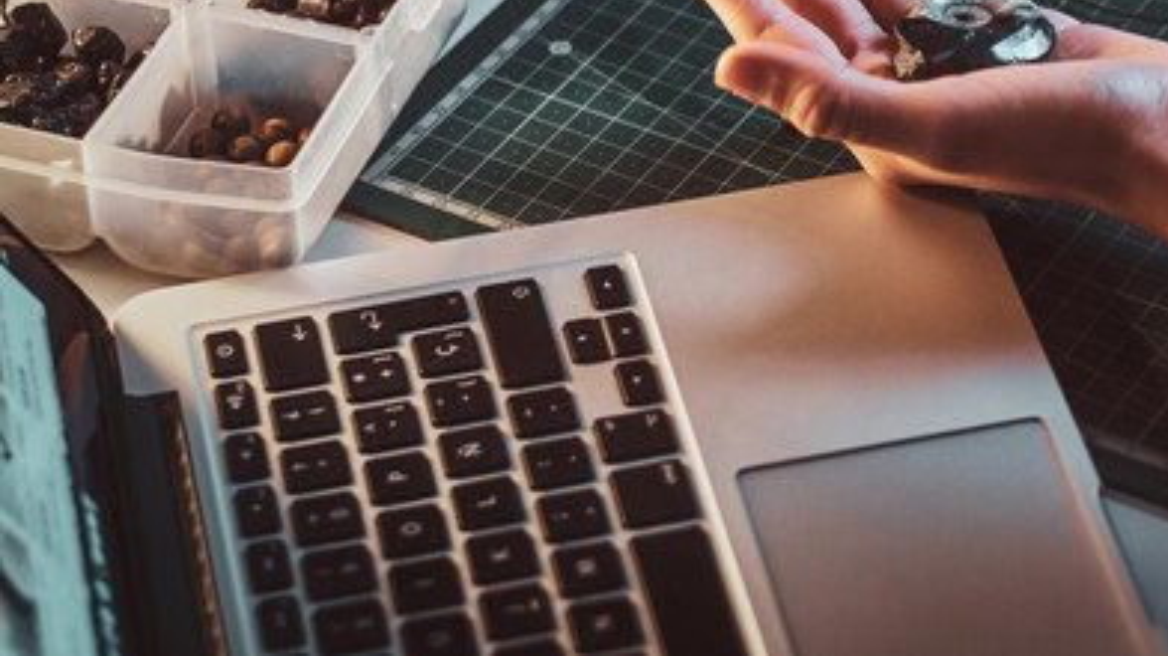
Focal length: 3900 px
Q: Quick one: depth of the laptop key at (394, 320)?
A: 29.9 inches
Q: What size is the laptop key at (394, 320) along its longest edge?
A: 1.1 inches
